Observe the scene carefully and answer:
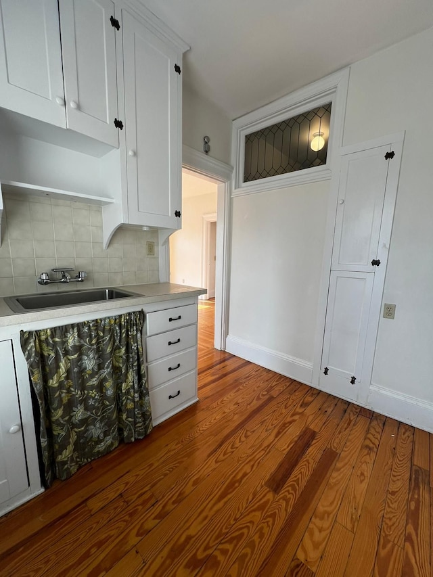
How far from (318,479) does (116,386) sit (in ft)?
4.24

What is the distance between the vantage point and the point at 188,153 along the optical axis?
218 centimetres

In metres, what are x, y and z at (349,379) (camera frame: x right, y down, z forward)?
(1.16, 0.79, 2.03)

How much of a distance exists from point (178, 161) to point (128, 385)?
1635 mm

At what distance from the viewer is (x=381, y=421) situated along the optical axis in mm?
1818

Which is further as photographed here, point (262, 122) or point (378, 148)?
point (262, 122)

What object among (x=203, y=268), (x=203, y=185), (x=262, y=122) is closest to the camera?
(x=262, y=122)

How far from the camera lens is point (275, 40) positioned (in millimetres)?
1628

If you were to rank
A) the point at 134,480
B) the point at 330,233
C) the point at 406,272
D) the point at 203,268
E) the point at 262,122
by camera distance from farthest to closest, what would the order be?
the point at 203,268 > the point at 262,122 > the point at 330,233 > the point at 406,272 > the point at 134,480

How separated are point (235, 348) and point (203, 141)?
91.1 inches

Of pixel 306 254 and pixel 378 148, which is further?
pixel 306 254

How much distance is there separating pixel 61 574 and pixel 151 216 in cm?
180

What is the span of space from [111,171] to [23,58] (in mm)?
588

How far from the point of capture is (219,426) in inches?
67.1

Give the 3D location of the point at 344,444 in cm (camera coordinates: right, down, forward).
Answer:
(87, 106, 158)

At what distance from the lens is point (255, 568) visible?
943 millimetres

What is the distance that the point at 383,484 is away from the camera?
4.30 ft

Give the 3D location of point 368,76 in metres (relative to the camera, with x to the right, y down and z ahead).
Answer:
(1.15, -1.60, 1.76)

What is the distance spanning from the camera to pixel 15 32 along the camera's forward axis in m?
1.05

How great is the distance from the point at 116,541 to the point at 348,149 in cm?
282

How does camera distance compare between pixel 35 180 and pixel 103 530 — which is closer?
pixel 103 530

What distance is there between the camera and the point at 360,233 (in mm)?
1871

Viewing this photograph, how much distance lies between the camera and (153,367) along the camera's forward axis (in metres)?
1.60
